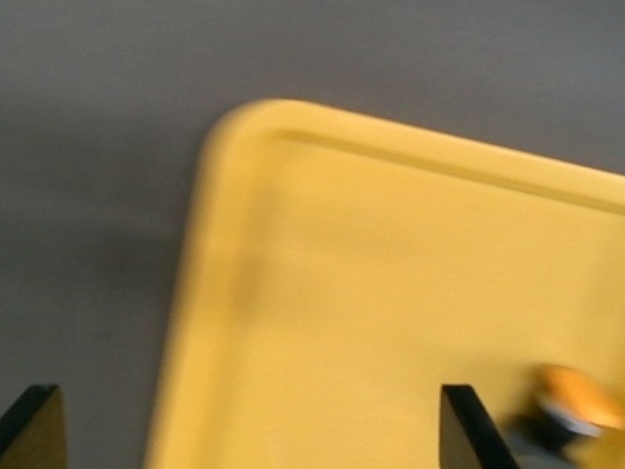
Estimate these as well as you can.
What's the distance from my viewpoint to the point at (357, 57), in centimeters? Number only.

32.9

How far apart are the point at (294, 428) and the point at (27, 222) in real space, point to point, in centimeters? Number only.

19.7

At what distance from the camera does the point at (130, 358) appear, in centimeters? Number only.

38.4

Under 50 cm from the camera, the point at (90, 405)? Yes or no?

yes

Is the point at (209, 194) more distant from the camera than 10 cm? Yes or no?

yes

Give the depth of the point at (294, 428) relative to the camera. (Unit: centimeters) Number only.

39.1

